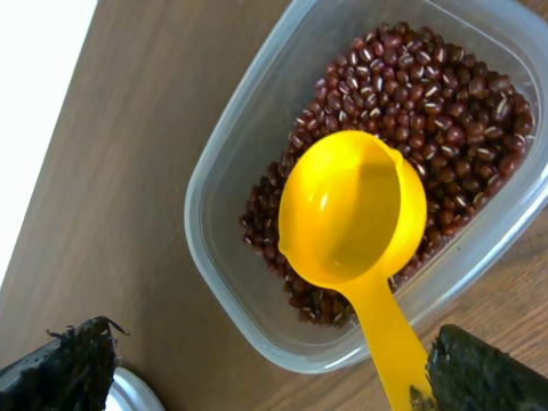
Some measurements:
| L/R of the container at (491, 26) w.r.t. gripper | right |
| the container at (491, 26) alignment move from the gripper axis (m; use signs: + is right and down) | (0.06, -0.07) |
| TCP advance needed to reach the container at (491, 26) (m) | 0.05 |
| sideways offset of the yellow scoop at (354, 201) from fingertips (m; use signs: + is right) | 0.03 |
